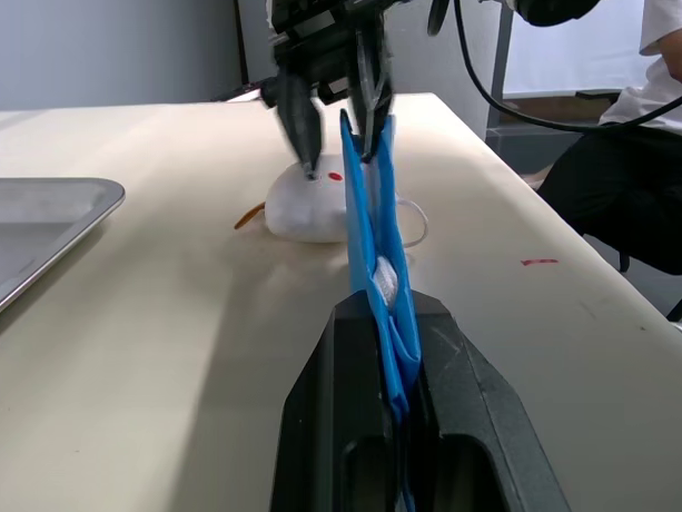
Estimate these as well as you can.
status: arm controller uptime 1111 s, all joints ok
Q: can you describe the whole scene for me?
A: a black gripper is holding a folded piece of blue material upright over a pale tabletop, and another dark gripper reaches in from above. behind it there's a rounded white plush-looking thing with a red spot, and a metal tray sits off to the left. someone in dark pants and a white top is partly visible on the right.
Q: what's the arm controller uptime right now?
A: 1111 s
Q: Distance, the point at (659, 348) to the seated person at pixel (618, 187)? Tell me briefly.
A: Approximately 0.911 m.
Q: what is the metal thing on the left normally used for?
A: holding or carrying things
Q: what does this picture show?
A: two dark robot grippers are working with a piece of blue material above a light-colored table.
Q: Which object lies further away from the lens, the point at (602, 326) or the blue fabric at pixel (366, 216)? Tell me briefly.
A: The point at (602, 326) lies farther out.
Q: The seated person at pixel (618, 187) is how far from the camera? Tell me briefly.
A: The camera is 0.937 m from the seated person at pixel (618, 187).
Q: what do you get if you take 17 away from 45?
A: 45 minus 17 is 28.
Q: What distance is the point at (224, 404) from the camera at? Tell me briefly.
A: About 0.160 m from the camera.
